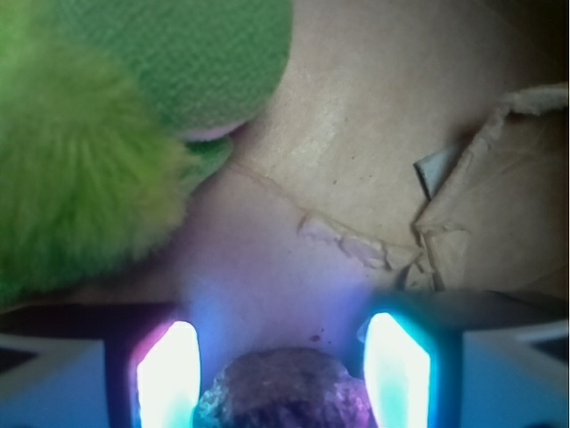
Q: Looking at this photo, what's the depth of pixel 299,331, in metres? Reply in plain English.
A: Approximately 0.062 metres.
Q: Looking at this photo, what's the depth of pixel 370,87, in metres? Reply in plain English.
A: Approximately 0.060 metres.
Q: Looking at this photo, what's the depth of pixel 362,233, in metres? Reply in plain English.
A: Approximately 0.063 metres.
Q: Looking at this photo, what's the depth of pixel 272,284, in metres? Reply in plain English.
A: Approximately 0.061 metres.
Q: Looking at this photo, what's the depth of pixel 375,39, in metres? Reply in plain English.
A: Approximately 0.060 metres.
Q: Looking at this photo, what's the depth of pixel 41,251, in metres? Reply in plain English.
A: Approximately 0.031 metres.
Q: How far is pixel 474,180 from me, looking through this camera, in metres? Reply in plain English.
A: Estimated at 0.064 metres.
